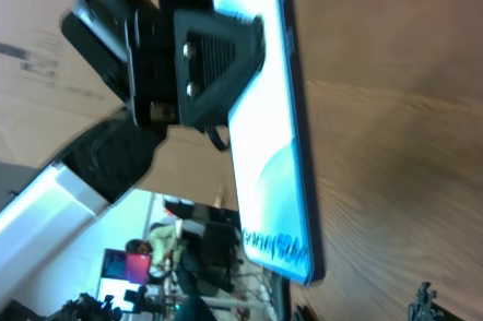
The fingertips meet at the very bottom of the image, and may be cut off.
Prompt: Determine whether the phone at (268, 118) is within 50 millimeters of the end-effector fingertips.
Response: no

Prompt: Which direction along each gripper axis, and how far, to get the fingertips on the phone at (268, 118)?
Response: right: 2 millimeters, then up: 35 millimeters, then forward: 75 millimeters

